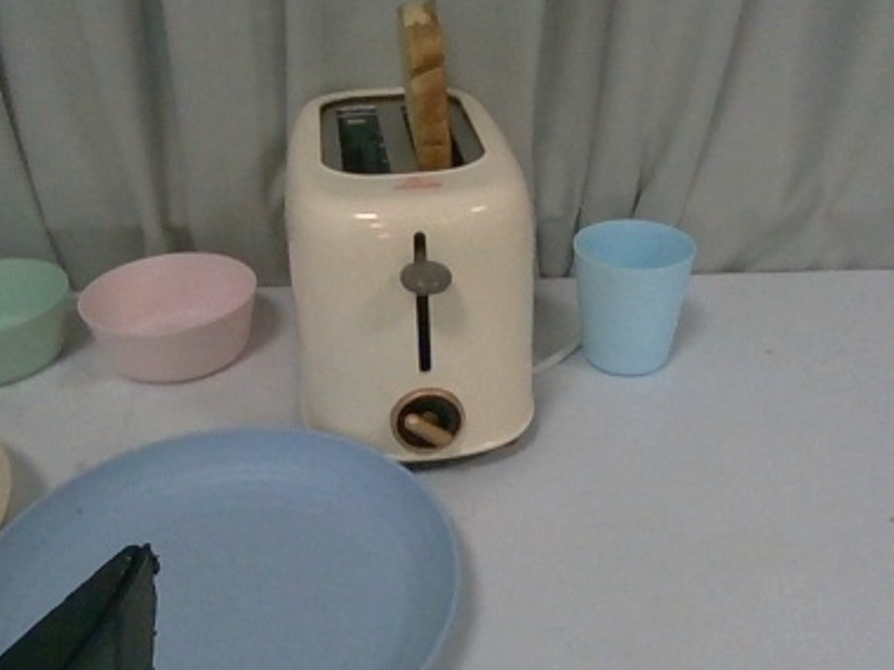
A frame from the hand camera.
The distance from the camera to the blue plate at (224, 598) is 44.6 cm.
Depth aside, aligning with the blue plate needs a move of 10.4 cm to the left and 26.0 cm down.
